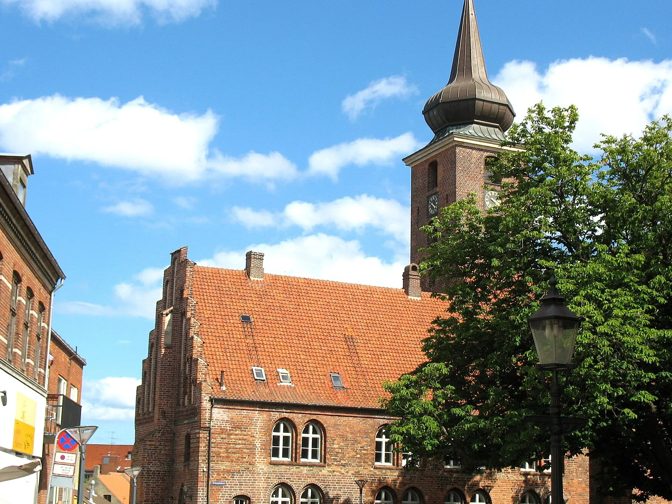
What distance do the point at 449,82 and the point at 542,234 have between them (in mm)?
34868

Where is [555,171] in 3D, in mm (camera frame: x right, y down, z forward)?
(5378, -1982, 24024)

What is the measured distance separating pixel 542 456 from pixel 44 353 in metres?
13.9

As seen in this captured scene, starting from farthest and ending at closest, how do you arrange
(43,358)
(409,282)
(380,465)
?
(409,282), (380,465), (43,358)

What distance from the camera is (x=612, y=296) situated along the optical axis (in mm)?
21534

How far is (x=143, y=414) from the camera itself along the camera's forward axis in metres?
42.1

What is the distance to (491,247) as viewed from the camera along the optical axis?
2379cm

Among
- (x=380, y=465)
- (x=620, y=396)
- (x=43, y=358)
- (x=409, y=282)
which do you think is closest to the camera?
(x=620, y=396)

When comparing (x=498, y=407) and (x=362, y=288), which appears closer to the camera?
(x=498, y=407)

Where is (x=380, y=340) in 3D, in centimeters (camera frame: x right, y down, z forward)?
(194, 384, 4280)

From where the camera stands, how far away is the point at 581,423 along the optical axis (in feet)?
32.6

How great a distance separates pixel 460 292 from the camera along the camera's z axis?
24.9 metres

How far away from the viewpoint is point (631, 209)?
75.4 feet

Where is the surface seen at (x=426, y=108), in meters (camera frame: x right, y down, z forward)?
(5.23, -8.30, 56.71)

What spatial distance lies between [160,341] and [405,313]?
36.7 ft

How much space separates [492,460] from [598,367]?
15.6 feet

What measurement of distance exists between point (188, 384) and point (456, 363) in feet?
50.9

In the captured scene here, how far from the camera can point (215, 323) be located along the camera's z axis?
39.4 meters

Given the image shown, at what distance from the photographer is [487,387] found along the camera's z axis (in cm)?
2513

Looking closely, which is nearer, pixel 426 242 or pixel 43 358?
pixel 43 358

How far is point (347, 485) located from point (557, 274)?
18290 mm

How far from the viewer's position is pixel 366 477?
3815 cm
